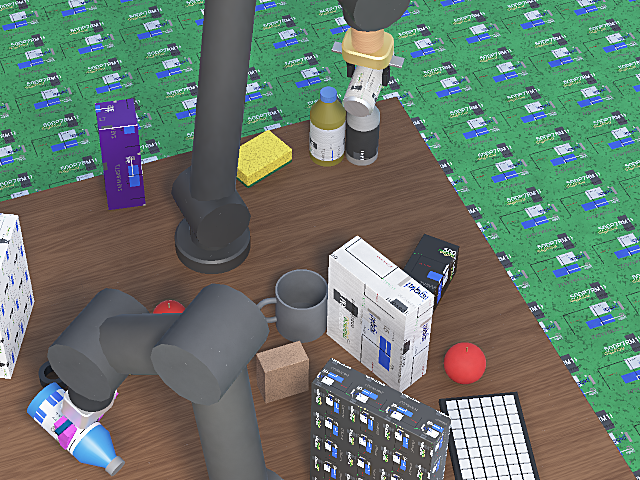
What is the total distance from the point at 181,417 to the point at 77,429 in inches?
8.20

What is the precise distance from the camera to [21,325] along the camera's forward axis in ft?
8.575

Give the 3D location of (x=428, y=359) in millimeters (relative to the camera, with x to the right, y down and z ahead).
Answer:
(182, 200, 2618)

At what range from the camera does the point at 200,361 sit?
195.9 centimetres

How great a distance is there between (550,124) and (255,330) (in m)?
2.374

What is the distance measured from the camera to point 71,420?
231.7cm

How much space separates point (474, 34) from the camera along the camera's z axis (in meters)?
4.489

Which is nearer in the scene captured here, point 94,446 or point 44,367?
point 94,446

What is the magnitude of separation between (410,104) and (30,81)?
3.451 ft

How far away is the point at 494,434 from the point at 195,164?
660 mm

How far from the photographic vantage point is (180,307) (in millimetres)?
2620

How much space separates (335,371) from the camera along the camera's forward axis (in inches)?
88.68

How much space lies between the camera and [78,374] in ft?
7.095

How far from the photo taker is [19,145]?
13.649 feet

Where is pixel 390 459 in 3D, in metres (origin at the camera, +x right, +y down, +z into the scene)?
(0.102, 0.317, 2.261)

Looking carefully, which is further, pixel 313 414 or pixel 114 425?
pixel 114 425
